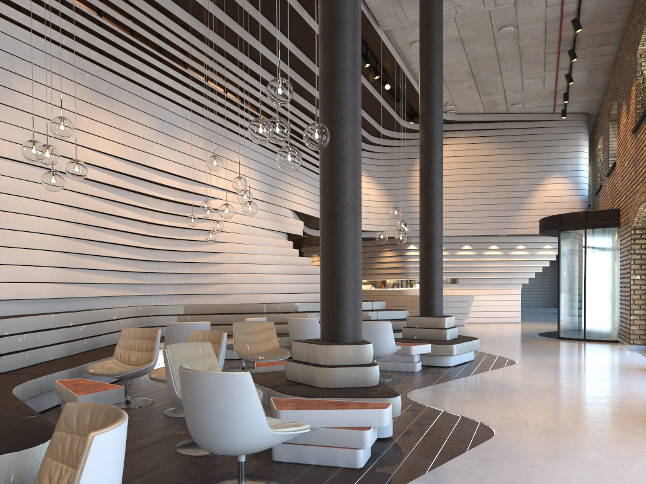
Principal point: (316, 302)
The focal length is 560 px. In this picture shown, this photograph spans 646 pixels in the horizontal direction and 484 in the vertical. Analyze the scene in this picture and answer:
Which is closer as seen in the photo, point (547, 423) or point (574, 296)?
point (547, 423)

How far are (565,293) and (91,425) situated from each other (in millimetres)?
11967

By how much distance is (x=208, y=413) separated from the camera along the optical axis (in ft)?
9.51

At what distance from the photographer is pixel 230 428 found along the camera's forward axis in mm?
2883

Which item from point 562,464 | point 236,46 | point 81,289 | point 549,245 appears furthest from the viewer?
point 549,245

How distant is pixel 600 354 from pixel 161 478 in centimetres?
846

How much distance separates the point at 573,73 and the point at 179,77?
9.48 metres

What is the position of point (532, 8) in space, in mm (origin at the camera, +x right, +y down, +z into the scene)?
(3855, -5240, 9916)

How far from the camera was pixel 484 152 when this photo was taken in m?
16.3

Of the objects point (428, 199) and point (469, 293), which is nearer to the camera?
point (428, 199)

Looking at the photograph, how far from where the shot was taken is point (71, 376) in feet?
19.0

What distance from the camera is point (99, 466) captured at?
1703mm

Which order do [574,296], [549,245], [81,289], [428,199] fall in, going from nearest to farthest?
1. [81,289]
2. [428,199]
3. [574,296]
4. [549,245]

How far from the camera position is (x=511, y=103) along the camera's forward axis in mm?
15041

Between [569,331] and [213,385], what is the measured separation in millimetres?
11081

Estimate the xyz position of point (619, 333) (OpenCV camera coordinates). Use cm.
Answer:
(621, 63, 1139)

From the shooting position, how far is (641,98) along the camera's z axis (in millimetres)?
9600

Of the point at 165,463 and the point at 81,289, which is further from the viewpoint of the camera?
the point at 81,289

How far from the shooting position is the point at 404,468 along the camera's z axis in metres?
3.66

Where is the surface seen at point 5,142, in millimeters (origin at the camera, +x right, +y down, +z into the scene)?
(-3145, -1613, 5622)

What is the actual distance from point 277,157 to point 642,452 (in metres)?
3.27

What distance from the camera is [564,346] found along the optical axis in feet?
35.8

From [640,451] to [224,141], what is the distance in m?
7.78
